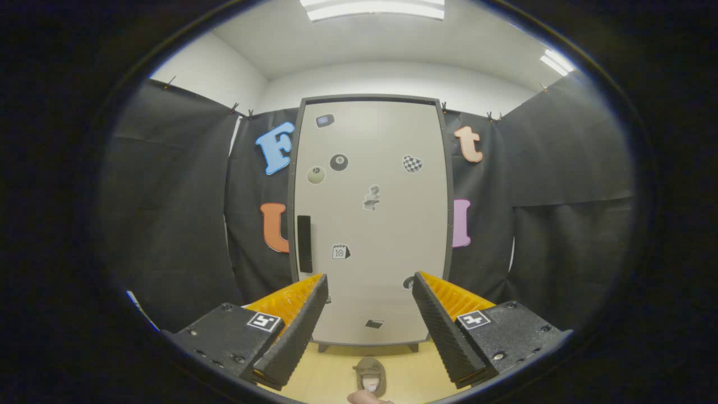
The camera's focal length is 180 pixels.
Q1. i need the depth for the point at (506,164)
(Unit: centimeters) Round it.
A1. about 82cm

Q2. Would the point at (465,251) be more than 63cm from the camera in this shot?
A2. yes

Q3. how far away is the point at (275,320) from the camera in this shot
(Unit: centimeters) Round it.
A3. about 6cm

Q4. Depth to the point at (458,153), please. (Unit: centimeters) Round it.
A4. about 98cm

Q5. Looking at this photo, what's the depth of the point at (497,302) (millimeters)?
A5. about 737mm

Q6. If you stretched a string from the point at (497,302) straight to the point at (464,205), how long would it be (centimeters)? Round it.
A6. about 80cm

